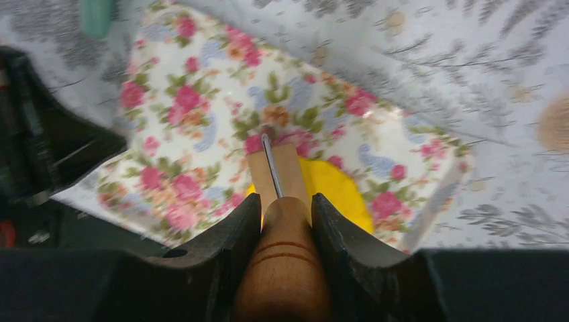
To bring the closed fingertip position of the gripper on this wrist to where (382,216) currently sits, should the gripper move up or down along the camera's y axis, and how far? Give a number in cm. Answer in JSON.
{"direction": "down", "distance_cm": 2.8}

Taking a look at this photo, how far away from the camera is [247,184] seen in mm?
274

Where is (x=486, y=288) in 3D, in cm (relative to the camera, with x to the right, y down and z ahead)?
(2.1, 1.3, 3.1)

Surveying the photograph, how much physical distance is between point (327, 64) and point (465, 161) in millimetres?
137

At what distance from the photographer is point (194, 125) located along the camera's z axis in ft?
0.891

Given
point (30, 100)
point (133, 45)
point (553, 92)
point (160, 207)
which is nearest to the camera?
point (30, 100)

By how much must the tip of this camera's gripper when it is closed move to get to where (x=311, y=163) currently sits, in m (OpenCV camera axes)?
(0.021, -0.019, 0.104)

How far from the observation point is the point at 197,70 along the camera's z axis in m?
0.259

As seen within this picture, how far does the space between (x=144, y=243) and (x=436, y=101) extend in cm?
32.1

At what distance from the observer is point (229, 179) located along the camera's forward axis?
277 millimetres

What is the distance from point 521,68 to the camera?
0.214 m

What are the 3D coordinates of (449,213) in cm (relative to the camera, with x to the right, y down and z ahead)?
(14.0, 4.2, 24.7)

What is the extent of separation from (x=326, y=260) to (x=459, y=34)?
0.696ft

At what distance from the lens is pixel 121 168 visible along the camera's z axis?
0.301 m

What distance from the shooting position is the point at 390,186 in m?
0.249

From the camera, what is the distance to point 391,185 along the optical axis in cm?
24.8

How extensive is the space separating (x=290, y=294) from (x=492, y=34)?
0.243 metres

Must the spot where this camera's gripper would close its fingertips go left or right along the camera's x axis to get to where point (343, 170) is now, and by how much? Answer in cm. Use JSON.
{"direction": "right", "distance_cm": 5.0}

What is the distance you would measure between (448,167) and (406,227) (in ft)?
0.203

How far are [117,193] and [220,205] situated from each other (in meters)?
0.120

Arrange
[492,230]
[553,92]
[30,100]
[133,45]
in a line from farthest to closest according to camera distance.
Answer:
[133,45], [492,230], [553,92], [30,100]

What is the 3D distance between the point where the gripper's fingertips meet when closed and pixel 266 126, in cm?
12.1

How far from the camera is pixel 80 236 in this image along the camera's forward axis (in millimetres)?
333

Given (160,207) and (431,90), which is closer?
(431,90)

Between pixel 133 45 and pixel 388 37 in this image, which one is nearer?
pixel 388 37

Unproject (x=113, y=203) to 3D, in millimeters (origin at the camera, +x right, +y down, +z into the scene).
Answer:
(-189, 43, 313)
